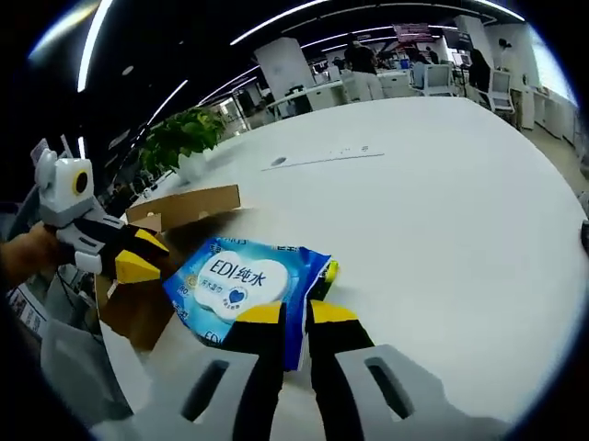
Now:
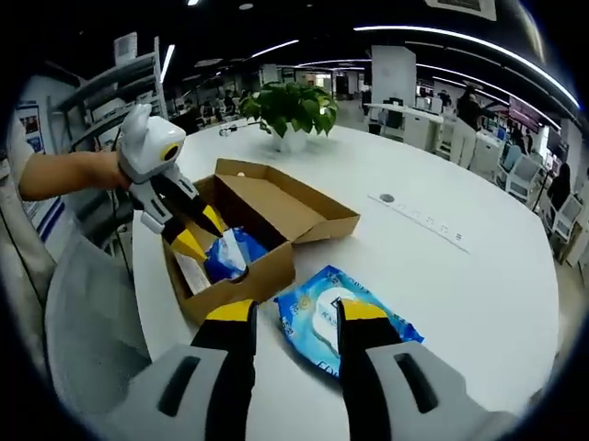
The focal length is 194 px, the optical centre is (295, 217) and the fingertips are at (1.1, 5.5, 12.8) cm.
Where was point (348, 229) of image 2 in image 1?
[231, 201]
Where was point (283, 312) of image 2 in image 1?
[172, 298]
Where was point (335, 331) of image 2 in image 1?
[215, 293]
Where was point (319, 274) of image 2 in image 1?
[201, 250]
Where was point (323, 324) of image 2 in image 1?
[203, 292]
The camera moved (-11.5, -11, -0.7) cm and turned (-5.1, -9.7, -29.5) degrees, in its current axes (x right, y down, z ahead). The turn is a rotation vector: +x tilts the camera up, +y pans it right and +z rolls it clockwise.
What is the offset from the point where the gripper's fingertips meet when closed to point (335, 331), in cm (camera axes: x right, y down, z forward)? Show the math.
Same point in image 1: (215, 293)
Lens distortion: too large to triangulate
Depth ≈ 18.7 cm
Right of the camera ≈ 4.5 cm
Down from the camera ≈ 12.8 cm
Offset = (right, down, depth) − fingertips = (4.5, 12.8, 18.7) − (1.1, 5.5, 12.8) = (3.4, 7.3, 5.9) cm
Between the fingers? no
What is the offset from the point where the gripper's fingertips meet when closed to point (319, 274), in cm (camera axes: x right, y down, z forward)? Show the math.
Same point in image 1: (201, 250)
Lens distortion: small
Corrected for the turn = (201, 250) rotated by (5.1, 9.7, 29.5) degrees = (238, 192)
Parallax in y = 192 − 274 = -82 px
Pixels from centre = 192 − 217 = -25 px
Depth = (focal length × move down − pixels from centre × move ahead) ÷ parallax = (194 × (-11) − (-25) × (-0.7)) ÷ (-82) = (-2134 − 17.5) ÷ (-82) = -2151.5 ÷ (-82) = 26.2 cm
Right of the camera ≈ 3.4 cm
Down from the camera ≈ 8.0 cm
Offset = (right, down, depth) − fingertips = (3.4, 8.0, 26.2) − (1.1, 5.5, 12.8) = (2.3, 2.5, 13.4) cm
Between the fingers? no
